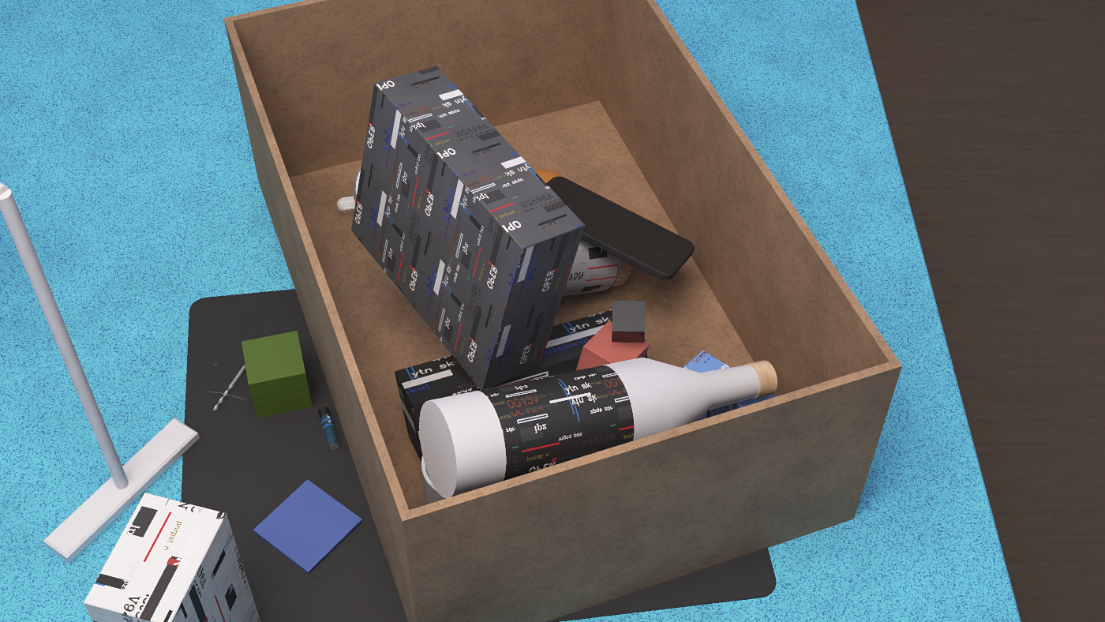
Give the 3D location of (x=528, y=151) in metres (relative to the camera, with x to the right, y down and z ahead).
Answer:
(-0.026, -0.175, 1.550)

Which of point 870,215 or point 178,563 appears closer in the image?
point 178,563

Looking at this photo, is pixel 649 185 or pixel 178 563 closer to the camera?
pixel 178 563

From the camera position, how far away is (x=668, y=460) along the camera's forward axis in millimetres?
1061

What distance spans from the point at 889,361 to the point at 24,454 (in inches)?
30.58

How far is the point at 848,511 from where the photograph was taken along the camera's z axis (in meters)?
1.236

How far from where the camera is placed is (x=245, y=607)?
1130 millimetres

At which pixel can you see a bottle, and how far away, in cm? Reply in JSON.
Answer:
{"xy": [570, 417], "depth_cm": 107.7}

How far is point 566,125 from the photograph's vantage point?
157.8 cm

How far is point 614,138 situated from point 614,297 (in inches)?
9.22

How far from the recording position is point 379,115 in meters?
1.190

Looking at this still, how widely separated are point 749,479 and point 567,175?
0.508m

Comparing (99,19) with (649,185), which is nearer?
(649,185)

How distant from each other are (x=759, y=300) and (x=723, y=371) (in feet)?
0.510

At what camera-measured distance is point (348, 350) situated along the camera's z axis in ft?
3.576

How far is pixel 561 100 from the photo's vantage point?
62.35 inches

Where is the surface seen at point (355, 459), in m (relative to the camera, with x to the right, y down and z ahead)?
(-0.176, 0.133, 1.259)

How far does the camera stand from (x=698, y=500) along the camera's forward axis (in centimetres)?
112.3
